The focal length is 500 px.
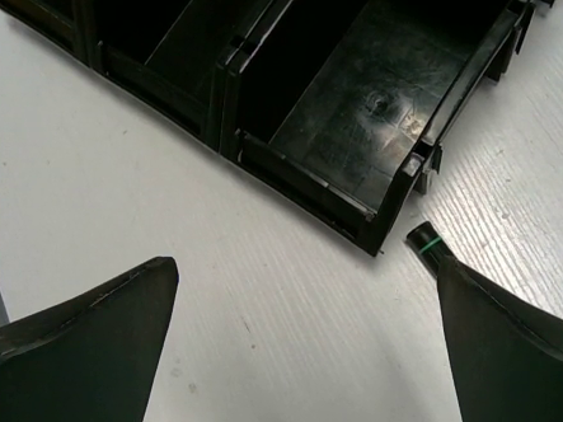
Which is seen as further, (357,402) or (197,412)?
(197,412)

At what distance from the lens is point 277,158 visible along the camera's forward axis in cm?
29.9

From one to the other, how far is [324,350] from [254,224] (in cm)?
9.5

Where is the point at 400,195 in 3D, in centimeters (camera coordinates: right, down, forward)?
(6.1, -0.8, 25.0)

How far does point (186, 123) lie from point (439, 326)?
20.6 centimetres

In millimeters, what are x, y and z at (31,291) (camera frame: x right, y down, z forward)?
(-180, 59, 375)

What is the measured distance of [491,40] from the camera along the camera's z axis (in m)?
0.243

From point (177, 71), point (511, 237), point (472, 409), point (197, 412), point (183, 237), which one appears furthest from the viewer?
point (177, 71)

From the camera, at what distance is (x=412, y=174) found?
241 mm

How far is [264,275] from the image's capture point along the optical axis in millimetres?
330

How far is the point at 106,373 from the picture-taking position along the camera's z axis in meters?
0.108

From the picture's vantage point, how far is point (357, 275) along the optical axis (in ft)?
1.030

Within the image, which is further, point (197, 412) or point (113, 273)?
point (113, 273)

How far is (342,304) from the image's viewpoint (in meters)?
0.313

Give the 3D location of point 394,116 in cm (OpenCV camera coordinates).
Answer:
(7.6, -6.3, 32.7)

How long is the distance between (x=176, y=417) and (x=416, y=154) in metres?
0.227

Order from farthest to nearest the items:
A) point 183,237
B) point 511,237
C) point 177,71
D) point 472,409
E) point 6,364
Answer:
point 177,71 > point 183,237 > point 511,237 > point 472,409 > point 6,364

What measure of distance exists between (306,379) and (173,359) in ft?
0.299

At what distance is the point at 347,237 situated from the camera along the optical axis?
290 millimetres

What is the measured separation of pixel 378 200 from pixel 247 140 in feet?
0.298

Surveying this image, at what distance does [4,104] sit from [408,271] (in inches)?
13.52

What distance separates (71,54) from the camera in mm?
372

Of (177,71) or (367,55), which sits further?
(177,71)
